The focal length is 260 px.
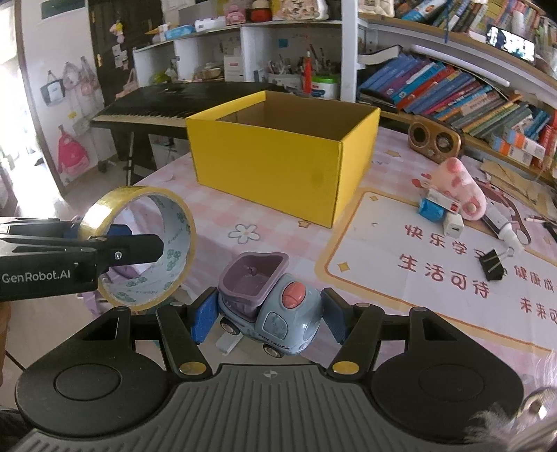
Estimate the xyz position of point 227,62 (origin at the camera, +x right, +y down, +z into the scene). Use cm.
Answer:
(-16.9, -69.2, 89.5)

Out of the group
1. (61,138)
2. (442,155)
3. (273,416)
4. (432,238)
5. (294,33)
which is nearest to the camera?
(273,416)

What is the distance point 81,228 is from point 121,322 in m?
0.103

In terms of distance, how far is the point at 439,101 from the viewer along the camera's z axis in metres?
0.565

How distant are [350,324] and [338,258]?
0.204 m

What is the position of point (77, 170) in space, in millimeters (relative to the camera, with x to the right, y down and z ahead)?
(-1834, -580, 1951)

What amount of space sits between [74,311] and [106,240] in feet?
4.522

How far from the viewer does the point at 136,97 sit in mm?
1008

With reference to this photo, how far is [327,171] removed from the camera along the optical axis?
27.7 centimetres

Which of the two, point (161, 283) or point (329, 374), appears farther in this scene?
point (161, 283)

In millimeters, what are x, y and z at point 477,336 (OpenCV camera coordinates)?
(222, 112, 192)

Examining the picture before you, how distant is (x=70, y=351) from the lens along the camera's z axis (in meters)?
0.051

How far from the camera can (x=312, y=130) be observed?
47.1cm

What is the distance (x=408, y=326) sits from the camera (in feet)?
0.249

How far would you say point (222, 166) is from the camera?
365 mm

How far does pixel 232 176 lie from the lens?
14.33 inches

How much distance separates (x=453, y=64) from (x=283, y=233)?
27.07 inches

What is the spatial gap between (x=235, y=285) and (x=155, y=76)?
148.1 cm

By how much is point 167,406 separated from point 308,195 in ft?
0.953

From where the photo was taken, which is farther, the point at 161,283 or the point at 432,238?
the point at 432,238

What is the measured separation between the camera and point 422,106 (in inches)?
23.77

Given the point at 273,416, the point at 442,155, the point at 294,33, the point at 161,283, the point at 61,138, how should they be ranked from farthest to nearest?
1. the point at 61,138
2. the point at 294,33
3. the point at 442,155
4. the point at 161,283
5. the point at 273,416

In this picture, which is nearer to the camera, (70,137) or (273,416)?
(273,416)
